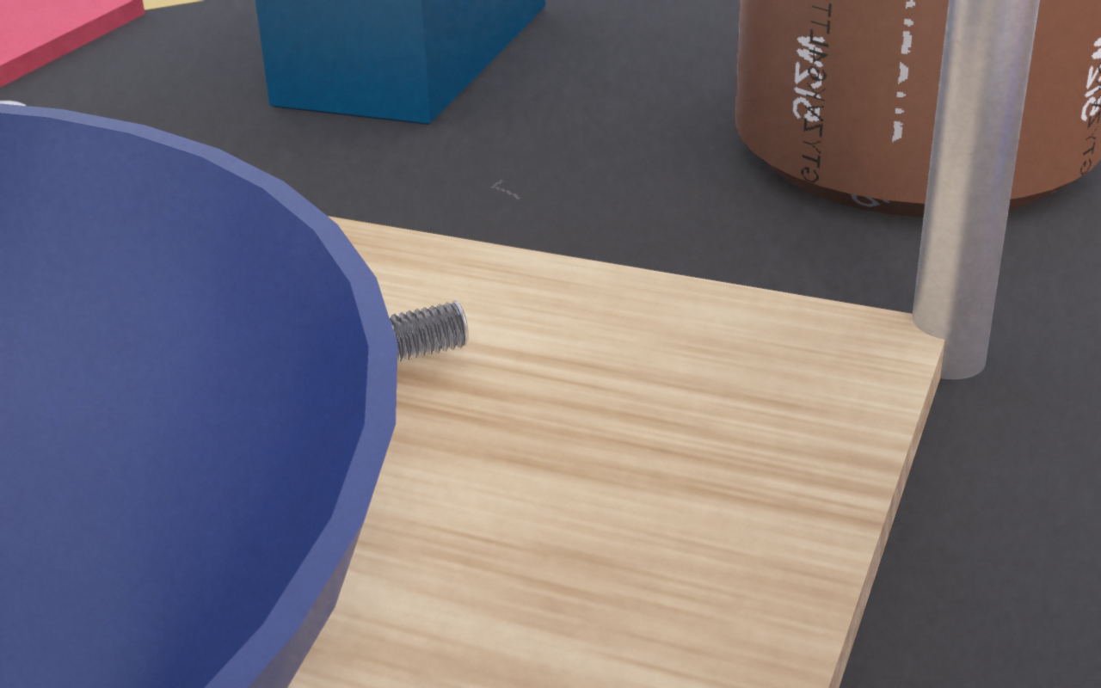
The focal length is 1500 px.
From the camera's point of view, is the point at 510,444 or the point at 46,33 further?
the point at 46,33

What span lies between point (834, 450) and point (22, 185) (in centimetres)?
12.3

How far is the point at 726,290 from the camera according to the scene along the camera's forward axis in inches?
10.35

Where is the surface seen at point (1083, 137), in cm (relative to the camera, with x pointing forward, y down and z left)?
(29.5, -4.1, -10.5)

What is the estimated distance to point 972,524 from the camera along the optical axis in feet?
0.717

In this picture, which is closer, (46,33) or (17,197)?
(17,197)

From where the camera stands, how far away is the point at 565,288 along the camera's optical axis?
26.5 cm

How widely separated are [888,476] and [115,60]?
0.252m

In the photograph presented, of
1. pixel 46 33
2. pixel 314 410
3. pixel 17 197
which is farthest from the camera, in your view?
pixel 46 33

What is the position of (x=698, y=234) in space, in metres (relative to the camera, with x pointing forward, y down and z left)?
(0.297, -0.022, -0.029)

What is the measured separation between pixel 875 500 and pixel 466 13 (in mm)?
188

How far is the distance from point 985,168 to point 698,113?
0.125m

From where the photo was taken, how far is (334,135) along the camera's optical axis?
0.343m

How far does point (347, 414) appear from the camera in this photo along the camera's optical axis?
159 millimetres

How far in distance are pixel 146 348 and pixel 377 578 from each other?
44mm

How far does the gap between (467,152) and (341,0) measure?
0.045 m

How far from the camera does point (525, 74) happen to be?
371 mm

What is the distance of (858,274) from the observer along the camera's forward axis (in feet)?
0.924

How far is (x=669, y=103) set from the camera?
0.353m

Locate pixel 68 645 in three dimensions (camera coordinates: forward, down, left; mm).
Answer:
(184, 37, 59)

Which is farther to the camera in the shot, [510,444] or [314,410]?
[510,444]

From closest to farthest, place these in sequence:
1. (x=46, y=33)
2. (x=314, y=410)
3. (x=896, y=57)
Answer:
(x=314, y=410) < (x=896, y=57) < (x=46, y=33)

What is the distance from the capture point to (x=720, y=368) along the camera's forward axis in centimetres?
24.2
